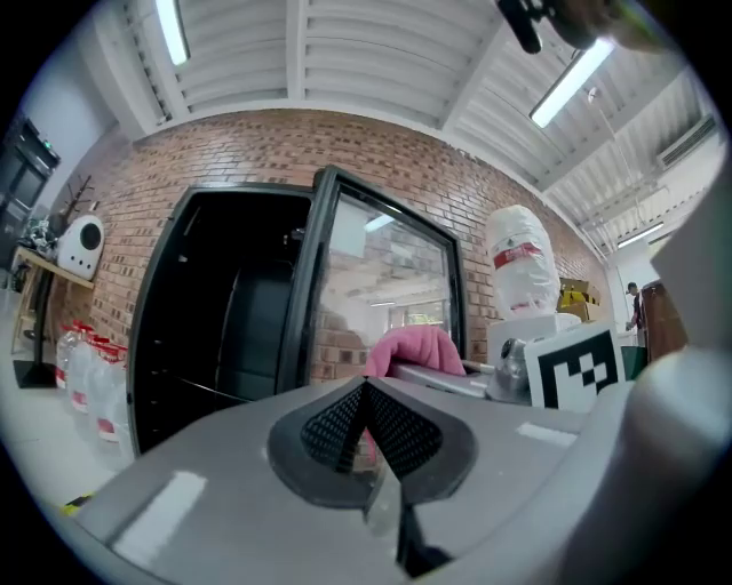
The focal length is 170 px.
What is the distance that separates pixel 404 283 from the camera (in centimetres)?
33.9

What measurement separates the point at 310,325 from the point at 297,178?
2.900 ft

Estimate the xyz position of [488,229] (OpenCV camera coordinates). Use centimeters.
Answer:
(54.7, -28.0, 64.7)

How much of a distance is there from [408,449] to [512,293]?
68.5 centimetres

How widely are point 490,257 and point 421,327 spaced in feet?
2.34

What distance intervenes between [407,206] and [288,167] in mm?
826

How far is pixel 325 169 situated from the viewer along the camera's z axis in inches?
10.65

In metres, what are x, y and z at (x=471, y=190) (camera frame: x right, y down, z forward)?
(0.777, -0.747, 1.040)

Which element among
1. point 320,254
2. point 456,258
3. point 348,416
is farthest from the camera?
point 456,258

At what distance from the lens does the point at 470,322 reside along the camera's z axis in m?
0.74

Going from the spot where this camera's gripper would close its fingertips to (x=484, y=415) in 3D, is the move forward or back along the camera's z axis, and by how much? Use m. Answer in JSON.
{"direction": "back", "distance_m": 0.057}

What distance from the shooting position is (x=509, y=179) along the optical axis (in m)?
1.30

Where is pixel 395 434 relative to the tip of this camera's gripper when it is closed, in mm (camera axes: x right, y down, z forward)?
(7, 22, -35)

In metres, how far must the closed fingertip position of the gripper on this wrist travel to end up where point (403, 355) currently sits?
0.05

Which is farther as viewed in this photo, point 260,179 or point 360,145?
point 360,145

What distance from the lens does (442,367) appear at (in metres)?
0.15

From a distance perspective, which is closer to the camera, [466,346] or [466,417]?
[466,417]

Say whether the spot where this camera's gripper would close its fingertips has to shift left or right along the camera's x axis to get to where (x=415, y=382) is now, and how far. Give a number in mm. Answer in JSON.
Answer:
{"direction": "right", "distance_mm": 33}

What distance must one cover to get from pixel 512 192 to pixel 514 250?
1.40m

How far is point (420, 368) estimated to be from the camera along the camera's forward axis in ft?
0.47

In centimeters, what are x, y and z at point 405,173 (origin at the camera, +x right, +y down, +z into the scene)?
(24.6, -73.5, 92.8)

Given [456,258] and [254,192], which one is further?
[456,258]

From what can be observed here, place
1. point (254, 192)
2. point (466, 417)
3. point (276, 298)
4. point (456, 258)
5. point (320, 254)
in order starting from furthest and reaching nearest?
1. point (276, 298)
2. point (456, 258)
3. point (254, 192)
4. point (320, 254)
5. point (466, 417)

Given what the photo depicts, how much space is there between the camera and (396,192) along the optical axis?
2.824ft

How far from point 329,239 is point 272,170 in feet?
2.87

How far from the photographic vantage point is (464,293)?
15.01 inches

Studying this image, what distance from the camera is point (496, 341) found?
528mm
